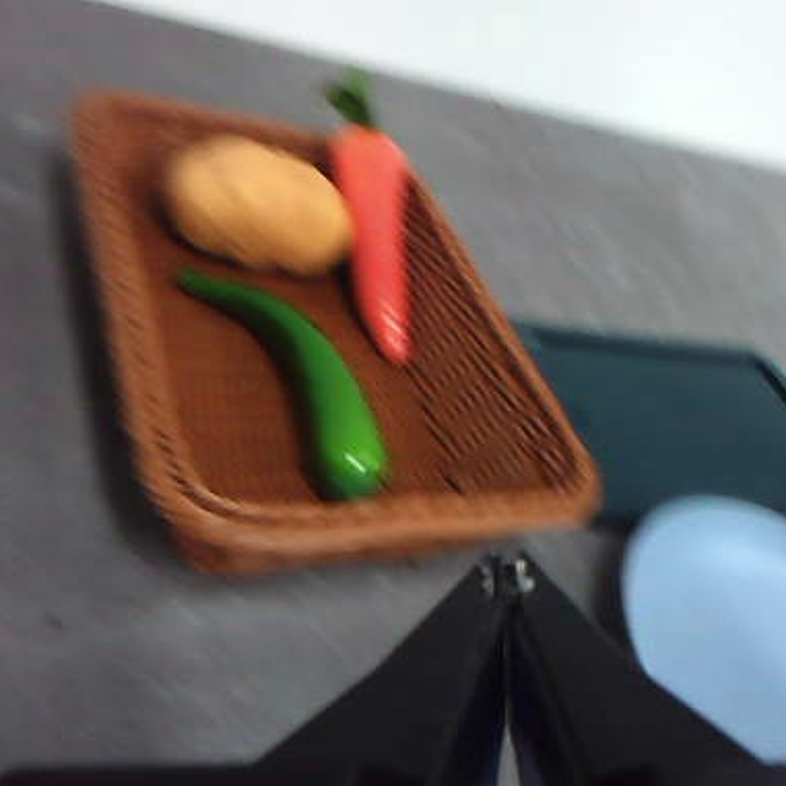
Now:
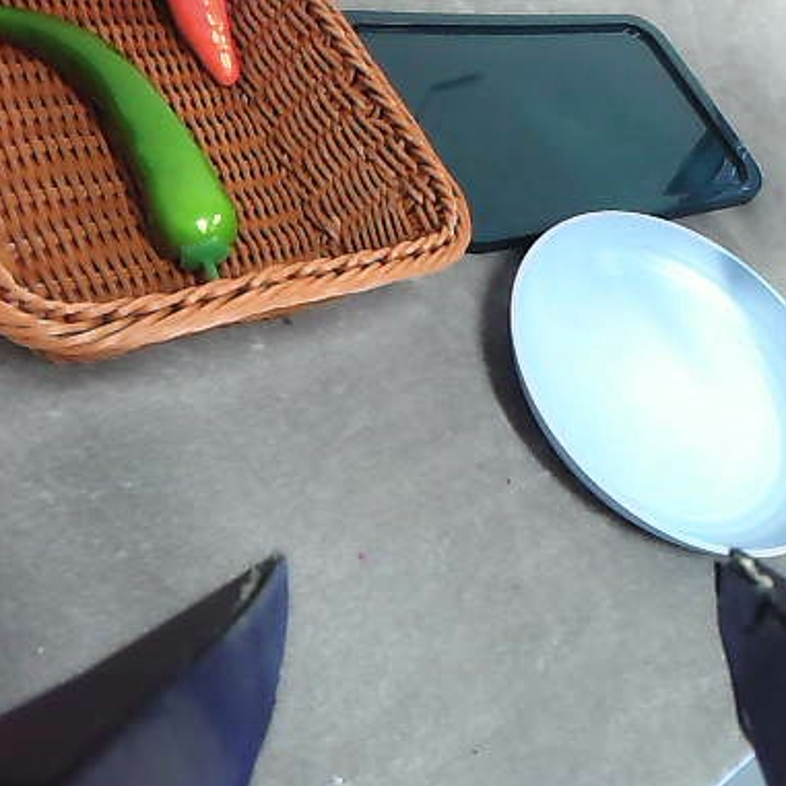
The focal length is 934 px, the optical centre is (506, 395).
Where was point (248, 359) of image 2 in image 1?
[370, 593]
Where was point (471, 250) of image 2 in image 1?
[590, 522]
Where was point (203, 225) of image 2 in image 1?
[357, 464]
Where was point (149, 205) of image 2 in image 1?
[312, 443]
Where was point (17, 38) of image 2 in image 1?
[230, 307]
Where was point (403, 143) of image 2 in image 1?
[543, 417]
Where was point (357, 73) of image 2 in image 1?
[508, 359]
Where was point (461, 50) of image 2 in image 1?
[595, 363]
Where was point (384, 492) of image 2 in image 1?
hidden
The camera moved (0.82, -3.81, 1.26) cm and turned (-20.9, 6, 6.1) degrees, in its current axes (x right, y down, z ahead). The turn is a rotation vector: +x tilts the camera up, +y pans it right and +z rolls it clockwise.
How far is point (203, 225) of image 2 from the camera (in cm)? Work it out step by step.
In image 1: (357, 464)
Lens distortion: small
Corrected for the turn = (357, 464) rotated by (20.9, -6, -6.1) degrees = (236, 136)
Disparity in y = 136 - 225 = -89 px
Pixels from centre = 136 - 395 = -259 px
Depth = (focal length * move down - pixels from centre * move ahead) / disparity = (934 * (-3.81) - (-259) * 1.26) / (-89) = (-3558.54 - (-326.34)) / (-89) = -3232.2 / (-89) = 36.3 cm
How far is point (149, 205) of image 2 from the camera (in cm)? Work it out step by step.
In image 1: (312, 443)
Lens distortion: small
Corrected for the turn = (312, 443) rotated by (20.9, -6, -6.1) degrees = (182, 117)
Disparity in y = 117 - 205 = -88 px
Pixels from centre = 117 - 395 = -278 px
Depth = (focal length * move down - pixels from centre * move ahead) / disparity = (934 * (-3.81) - (-278) * 1.26) / (-88) = (-3558.54 - (-350.28)) / (-88) = -3208.26 / (-88) = 36.5 cm
